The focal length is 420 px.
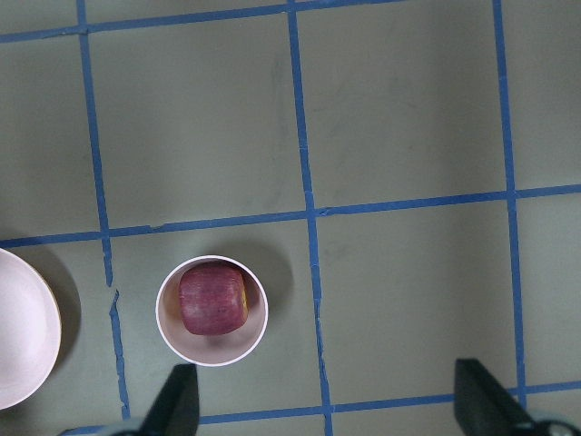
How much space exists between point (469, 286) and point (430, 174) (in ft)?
0.460

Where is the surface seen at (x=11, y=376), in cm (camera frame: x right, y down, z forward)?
(-33.7, 18.9, 50.3)

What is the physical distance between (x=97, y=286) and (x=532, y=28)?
58.8 cm

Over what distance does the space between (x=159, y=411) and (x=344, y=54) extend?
0.449 m

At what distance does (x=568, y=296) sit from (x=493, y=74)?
0.905 feet

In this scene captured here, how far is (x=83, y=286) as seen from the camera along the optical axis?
50.1 centimetres

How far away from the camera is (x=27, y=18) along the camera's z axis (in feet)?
1.575

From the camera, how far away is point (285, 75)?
0.484m

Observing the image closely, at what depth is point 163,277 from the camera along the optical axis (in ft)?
1.647

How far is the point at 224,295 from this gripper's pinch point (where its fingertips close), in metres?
0.300

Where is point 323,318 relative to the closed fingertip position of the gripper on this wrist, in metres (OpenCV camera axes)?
(0.026, 0.060, 0.342)

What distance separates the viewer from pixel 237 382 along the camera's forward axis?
510mm

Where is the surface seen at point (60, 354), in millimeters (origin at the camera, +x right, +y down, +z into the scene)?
(-279, 163, 506)

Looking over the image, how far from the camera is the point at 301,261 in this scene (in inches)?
19.64

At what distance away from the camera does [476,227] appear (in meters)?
0.494

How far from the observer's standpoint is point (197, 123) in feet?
1.601

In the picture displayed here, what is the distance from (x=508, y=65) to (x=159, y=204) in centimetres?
43.5

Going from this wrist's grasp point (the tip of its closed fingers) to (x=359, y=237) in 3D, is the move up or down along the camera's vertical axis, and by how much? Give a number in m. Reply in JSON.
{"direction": "up", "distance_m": 0.036}

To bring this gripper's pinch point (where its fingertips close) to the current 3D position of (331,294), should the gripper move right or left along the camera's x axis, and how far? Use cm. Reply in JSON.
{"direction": "right", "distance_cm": 3.5}

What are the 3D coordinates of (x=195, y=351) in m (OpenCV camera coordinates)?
(-0.107, 0.146, 0.468)

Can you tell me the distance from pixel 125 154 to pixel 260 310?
0.782ft

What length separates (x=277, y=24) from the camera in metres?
0.480

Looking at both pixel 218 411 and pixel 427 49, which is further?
pixel 218 411
